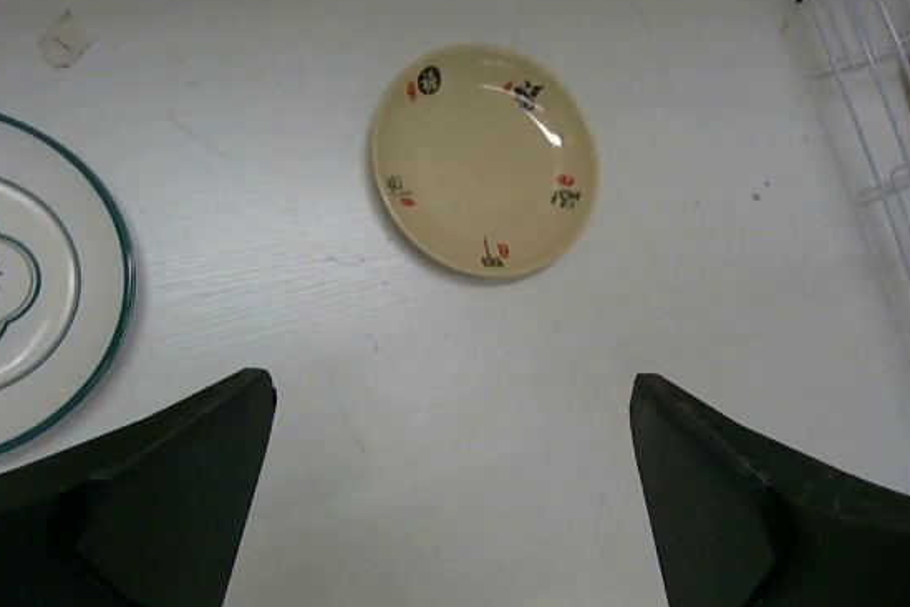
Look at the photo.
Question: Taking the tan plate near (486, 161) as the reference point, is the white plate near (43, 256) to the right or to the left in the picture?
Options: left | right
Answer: left

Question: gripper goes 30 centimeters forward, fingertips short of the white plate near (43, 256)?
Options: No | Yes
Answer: No

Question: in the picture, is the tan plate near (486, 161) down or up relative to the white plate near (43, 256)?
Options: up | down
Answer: up

